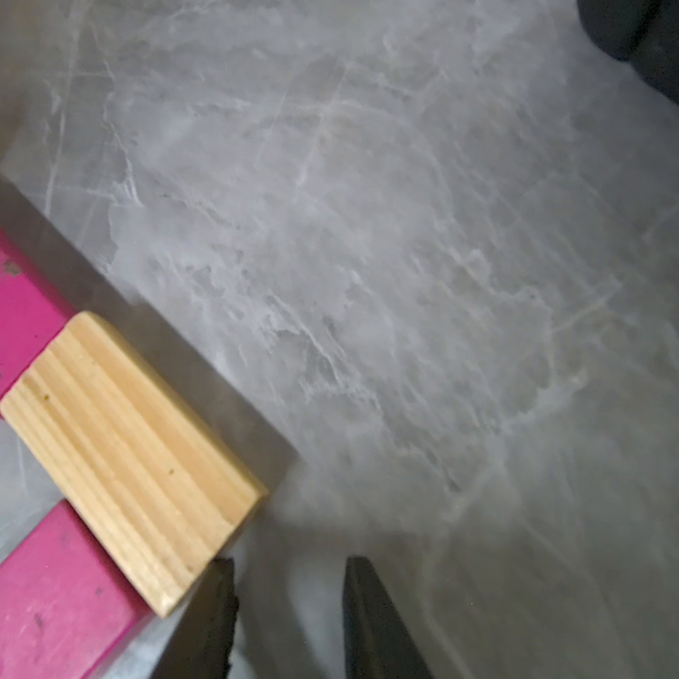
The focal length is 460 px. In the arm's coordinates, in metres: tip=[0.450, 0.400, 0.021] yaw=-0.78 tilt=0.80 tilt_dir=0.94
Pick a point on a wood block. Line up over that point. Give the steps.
Wood block: at (131, 458)
Spot straight below the gripper: (293, 579)
Gap right in the image ~ -0.034 m
Gap up in the image ~ 0.023 m
Image right, in the arm's axes = (cos(yaw), sin(yaw)) = (cos(-0.78), sin(-0.78)) = (0.711, -0.703)
Image up, in the arm's axes = (-sin(yaw), cos(yaw)) = (0.703, 0.711)
Move = gap right * image right + gap up * image up = -0.034 * (0.711, -0.703) + 0.023 * (0.703, 0.711) = (-0.008, 0.040) m
New position = tip + move = (0.450, 0.400) + (-0.008, 0.040) = (0.442, 0.440) m
Length of the move = sqrt((-0.008)**2 + 0.040**2) = 0.041 m
Lined up to begin with (within 0.02 m)? 0.041 >= 0.02, so no
